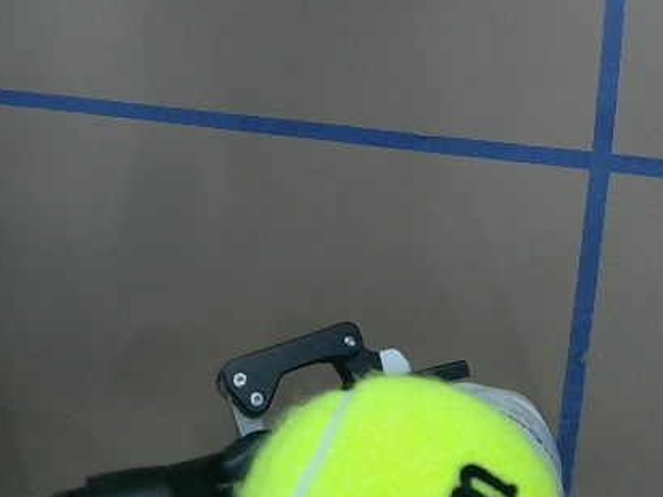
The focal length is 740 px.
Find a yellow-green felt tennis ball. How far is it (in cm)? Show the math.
Position in the image: (391, 464)
Opposite edges: (253, 464), (551, 464)
Apparent span = 551 − 253 = 298 px
Real span ≈ 5.9 cm
Distance = focal length × real span ÷ apparent span = 740 × 5.9 ÷ 298 = 14.7 cm
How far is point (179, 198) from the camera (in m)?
0.45
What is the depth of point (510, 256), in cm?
40.1
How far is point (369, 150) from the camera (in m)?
0.43
